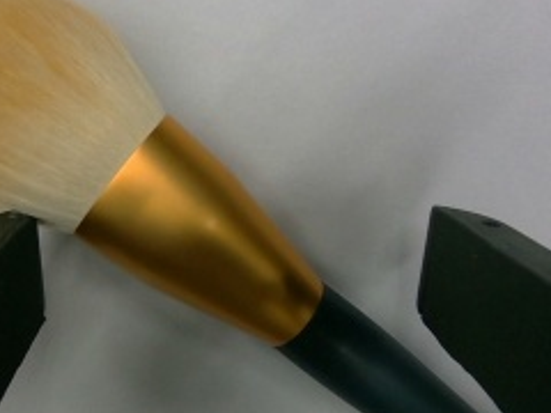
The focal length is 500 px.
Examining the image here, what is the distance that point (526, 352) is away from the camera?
7.9 cm

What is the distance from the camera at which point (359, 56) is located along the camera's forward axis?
115 mm

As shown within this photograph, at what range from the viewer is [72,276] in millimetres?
110

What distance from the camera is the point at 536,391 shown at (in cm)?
7.8

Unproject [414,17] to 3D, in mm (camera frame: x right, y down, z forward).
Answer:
(30, -42, 116)

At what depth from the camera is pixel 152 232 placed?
82 millimetres

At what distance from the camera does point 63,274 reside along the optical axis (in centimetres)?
10.9

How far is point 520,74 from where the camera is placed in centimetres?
12.2

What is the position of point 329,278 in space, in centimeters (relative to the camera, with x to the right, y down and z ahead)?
(1.2, 1.7, 12.2)

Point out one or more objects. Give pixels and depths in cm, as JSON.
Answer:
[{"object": "brush", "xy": [189, 223], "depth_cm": 8.3}]

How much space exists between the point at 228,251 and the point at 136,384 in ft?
0.175

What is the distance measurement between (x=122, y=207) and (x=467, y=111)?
83 millimetres

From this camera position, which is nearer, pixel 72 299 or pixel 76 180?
pixel 76 180

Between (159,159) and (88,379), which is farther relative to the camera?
(88,379)

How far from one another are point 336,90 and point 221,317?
5.7 cm

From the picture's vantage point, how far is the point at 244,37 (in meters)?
0.110

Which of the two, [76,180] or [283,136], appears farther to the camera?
[283,136]

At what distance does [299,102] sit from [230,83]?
16 mm
